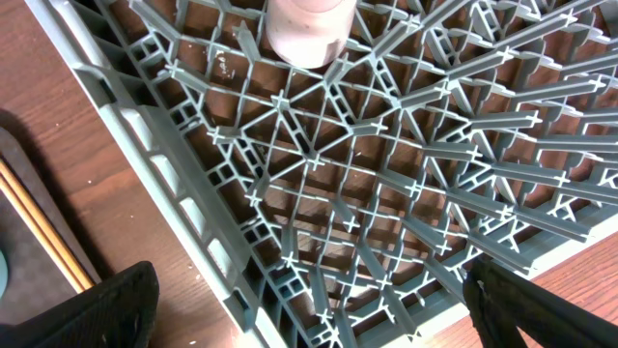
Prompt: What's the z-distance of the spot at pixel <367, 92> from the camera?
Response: around 29.8cm

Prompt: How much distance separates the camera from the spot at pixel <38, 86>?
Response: around 29.8cm

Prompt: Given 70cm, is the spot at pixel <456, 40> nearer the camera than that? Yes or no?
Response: yes

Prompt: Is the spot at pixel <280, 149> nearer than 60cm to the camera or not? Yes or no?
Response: yes

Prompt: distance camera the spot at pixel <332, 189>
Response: around 32.0cm

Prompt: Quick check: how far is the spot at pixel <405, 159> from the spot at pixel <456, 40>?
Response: around 12.4cm

